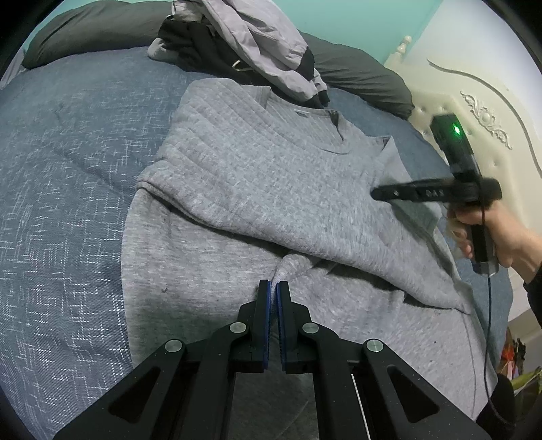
Q: How far is pixel [137, 313] located from pixel [319, 248], in mm? Tell me briefly.
A: Measured point to point, pixel [137, 313] and pixel [319, 248] are 119 mm apart.
Q: which one closer to camera, pixel [371, 218] or pixel [137, 313]? Tell me briefly.
A: Of pixel [371, 218] and pixel [137, 313], the one in front from the camera's view is pixel [137, 313].
Q: How far from the camera would you say pixel [319, 248] is, in mm? Tell me briefly.
A: Seen from the camera, pixel [319, 248] lies at a depth of 138 mm.
Q: How long would a straight line from pixel [382, 271] to pixel [116, 163] be, in mm? Tell me briefly.
A: distance from pixel [382, 271] to pixel [116, 163] is roughly 239 mm
